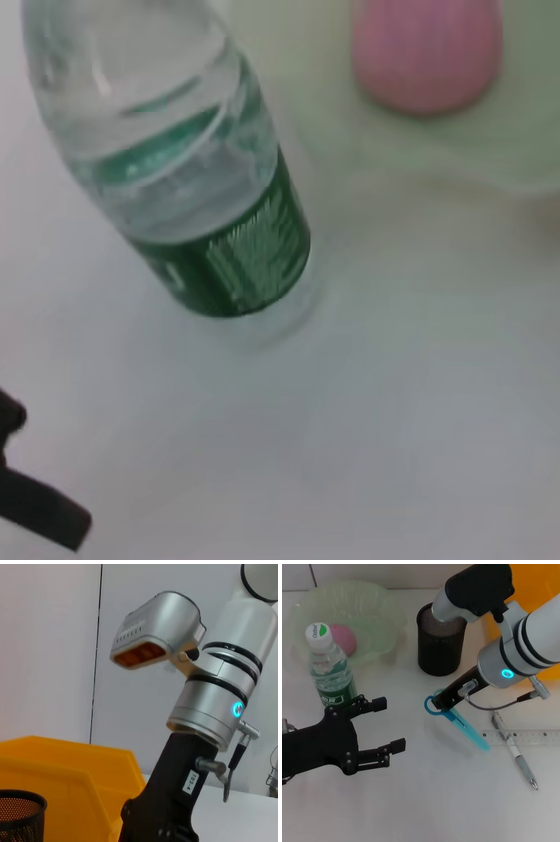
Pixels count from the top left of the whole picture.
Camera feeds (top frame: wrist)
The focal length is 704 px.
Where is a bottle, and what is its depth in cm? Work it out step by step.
Location: (177, 176)
Edge pixels: (77, 181), (270, 116)
Span in the image = sqrt((270 - 77)**2 + (181 - 116)**2) = 204 px
Real span ~ 5.7 cm
Distance = focal length * real span / span in the image = 704 * 5.7 / 204 = 19.7 cm
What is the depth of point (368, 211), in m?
0.301
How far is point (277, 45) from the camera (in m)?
0.355
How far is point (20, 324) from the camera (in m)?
0.300
